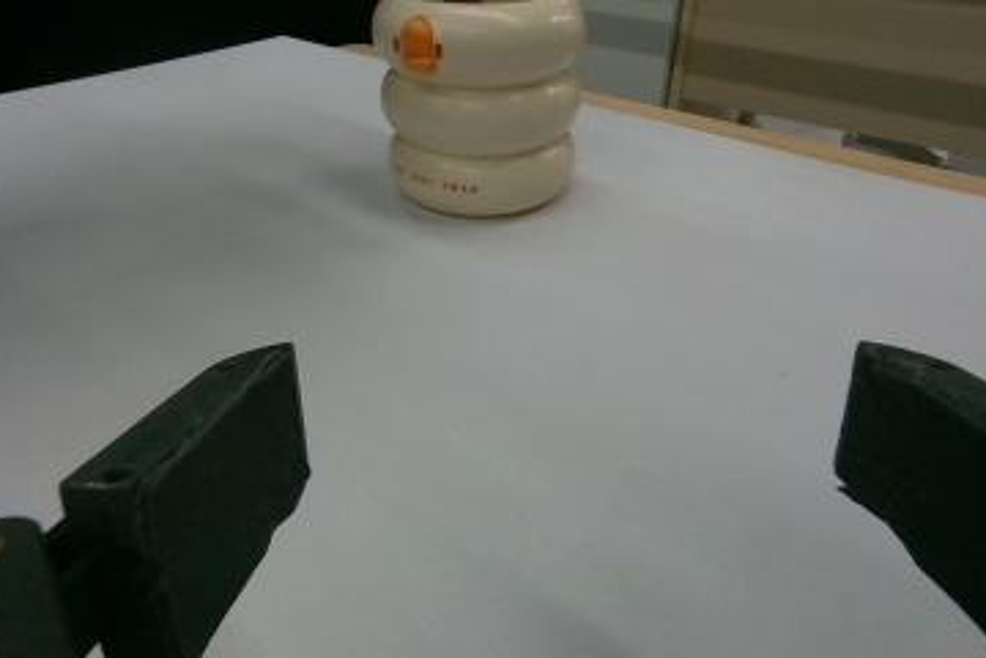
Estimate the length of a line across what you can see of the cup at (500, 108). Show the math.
Actual size ≈ 9.7 cm
Edges: (382, 108), (576, 108)
Size in the image = 576 − 382 = 194 px
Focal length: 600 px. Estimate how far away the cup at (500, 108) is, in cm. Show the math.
Distance = focal length × actual size / size in the image = 600 × 9.7 / 194 = 30.0 cm
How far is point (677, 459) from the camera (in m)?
0.187
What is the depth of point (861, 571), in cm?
15.7
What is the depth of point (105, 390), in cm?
20.8
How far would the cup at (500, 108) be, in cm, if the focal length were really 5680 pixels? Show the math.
Distance = focal length × actual size / size in the image = 5680 × 9.7 / 194 = 284.0 cm
